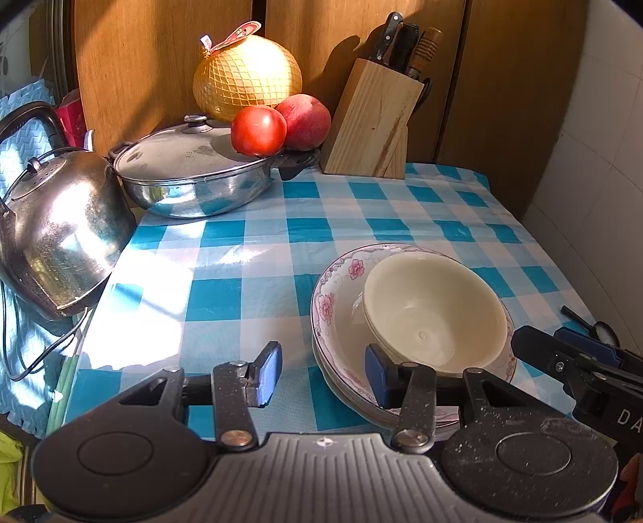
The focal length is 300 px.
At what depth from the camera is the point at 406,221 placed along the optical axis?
1.414 feet

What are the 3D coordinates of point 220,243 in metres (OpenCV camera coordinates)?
(-0.127, -0.041, 0.354)

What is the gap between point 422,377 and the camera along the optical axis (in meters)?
0.091

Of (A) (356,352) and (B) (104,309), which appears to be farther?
(B) (104,309)

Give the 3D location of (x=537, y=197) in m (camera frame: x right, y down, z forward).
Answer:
(0.630, -0.234, 0.692)

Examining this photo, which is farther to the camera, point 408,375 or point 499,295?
point 499,295

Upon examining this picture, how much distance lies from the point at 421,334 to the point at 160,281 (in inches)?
10.79

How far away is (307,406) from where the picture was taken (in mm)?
221

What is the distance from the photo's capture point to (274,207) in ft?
1.387

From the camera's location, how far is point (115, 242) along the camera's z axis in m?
0.344

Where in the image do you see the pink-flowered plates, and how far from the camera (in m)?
(336, 302), 0.257 m

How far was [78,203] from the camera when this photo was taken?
280 mm

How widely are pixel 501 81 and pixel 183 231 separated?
2.264 ft

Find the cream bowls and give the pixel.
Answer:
(436, 306)

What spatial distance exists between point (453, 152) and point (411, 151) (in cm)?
10.6

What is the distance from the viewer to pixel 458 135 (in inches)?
22.22

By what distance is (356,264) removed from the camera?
0.925ft

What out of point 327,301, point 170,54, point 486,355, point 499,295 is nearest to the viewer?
point 486,355

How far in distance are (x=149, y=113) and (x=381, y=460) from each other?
644 mm
